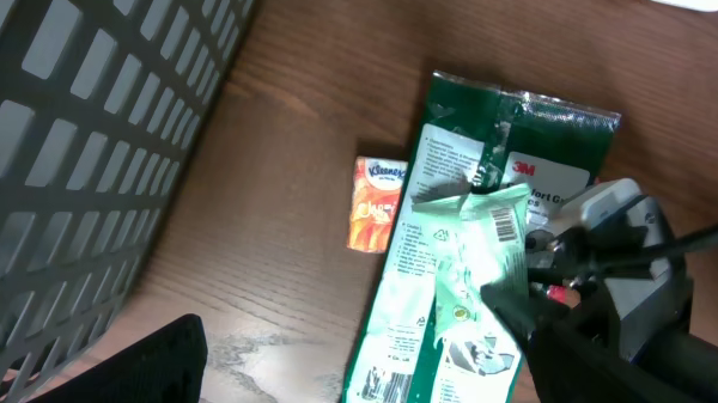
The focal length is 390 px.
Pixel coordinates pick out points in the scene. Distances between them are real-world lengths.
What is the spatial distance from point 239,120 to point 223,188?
0.197ft

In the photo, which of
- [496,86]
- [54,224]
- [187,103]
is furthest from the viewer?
[496,86]

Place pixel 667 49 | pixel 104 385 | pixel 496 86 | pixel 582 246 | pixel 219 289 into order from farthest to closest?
1. pixel 667 49
2. pixel 219 289
3. pixel 496 86
4. pixel 582 246
5. pixel 104 385

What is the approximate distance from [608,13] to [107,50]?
417 millimetres

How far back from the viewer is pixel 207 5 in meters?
0.219

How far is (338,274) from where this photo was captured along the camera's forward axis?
333mm

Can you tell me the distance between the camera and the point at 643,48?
365mm

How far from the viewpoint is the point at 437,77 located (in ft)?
1.008

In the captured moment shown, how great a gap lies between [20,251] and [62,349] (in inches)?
4.28

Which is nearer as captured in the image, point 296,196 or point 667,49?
point 296,196

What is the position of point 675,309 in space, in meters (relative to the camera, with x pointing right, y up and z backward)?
(0.171, -0.058, -0.206)

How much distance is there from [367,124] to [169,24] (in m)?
0.185

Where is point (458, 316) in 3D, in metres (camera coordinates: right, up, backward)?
(0.077, -0.089, -0.300)

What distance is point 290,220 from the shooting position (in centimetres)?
33.3

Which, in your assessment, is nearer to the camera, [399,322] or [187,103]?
[187,103]

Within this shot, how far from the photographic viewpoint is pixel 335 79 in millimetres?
342

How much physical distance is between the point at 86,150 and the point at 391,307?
22.6 cm

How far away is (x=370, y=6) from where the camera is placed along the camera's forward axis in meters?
0.348

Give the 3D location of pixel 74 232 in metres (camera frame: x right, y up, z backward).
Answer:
(-0.133, -0.015, -0.182)

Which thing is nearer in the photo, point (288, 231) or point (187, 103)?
point (187, 103)

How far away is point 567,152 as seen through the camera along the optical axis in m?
0.295

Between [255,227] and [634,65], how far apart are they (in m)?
0.384

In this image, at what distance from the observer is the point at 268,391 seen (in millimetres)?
324
